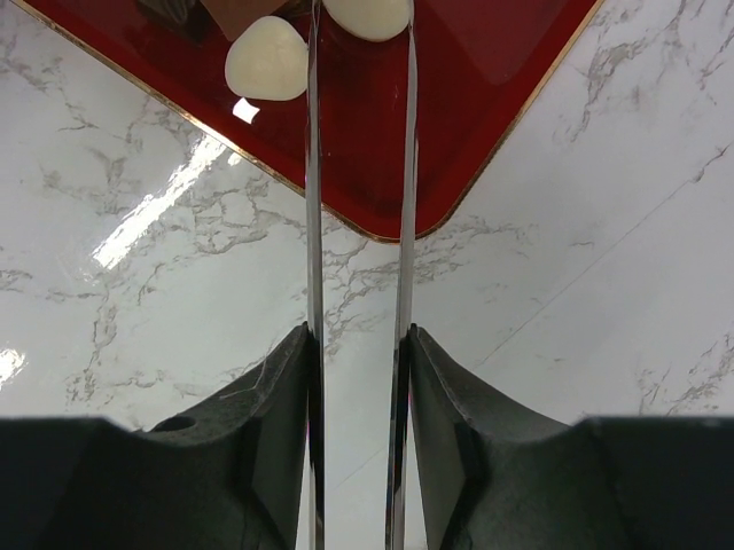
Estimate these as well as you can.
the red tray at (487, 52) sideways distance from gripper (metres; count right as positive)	0.058
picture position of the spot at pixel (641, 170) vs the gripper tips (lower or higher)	higher
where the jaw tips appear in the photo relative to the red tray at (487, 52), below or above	below
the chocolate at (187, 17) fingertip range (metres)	0.143
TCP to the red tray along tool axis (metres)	0.125
